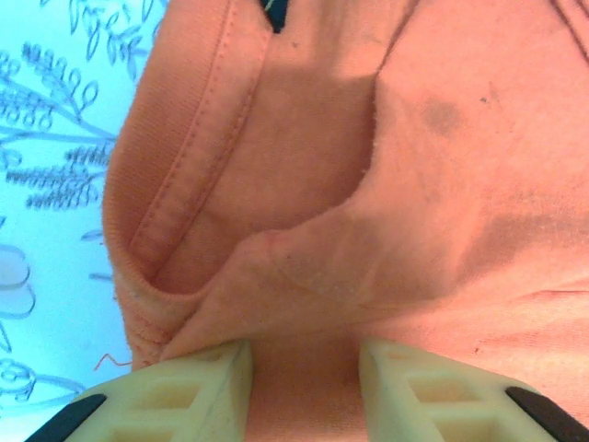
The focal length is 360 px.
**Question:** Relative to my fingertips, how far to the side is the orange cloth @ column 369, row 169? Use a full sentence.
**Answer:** The lateral shift required before the jaws line up with the orange cloth is 1.6 centimetres right.

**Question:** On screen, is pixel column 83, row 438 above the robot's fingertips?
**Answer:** No.

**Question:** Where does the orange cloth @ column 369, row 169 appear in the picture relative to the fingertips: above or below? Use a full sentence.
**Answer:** The orange cloth @ column 369, row 169 appears above the fingertips in the picture.

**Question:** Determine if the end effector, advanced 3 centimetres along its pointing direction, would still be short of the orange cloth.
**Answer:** No

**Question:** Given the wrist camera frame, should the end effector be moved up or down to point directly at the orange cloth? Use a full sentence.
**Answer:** For the jaws to point directly at the orange cloth, the camera frame direction is up.

